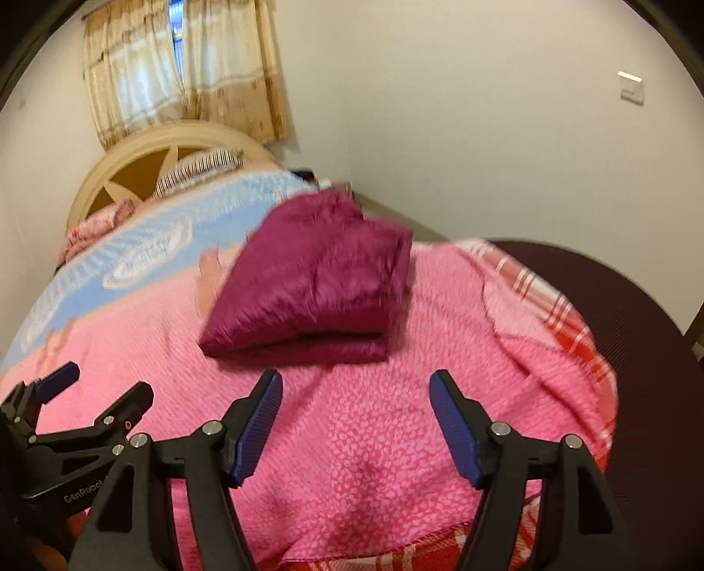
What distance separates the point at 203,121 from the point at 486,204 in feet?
6.168

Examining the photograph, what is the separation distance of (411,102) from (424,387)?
148.1cm

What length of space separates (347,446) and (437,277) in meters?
0.254

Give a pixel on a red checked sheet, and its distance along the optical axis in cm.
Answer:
(568, 317), 24.3 cm

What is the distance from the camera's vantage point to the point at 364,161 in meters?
1.886

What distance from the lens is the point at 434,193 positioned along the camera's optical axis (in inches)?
55.01

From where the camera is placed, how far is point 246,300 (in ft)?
0.829

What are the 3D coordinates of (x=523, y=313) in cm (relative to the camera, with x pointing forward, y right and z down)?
(26.8, 20.1, 3.0)

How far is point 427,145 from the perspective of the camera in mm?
1267

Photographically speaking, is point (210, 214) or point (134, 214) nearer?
point (210, 214)

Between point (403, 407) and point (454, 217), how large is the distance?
1319 millimetres

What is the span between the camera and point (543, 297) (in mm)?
281

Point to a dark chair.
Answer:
(638, 317)

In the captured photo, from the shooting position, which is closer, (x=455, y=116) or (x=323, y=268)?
(x=323, y=268)

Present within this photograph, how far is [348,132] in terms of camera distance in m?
1.880

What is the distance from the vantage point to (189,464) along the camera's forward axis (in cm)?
5.1

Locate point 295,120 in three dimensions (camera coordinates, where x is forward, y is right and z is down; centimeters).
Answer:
(177.7, -43.5, -128.6)

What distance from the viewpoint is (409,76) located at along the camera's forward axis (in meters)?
1.091

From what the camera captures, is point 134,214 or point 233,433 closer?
point 233,433
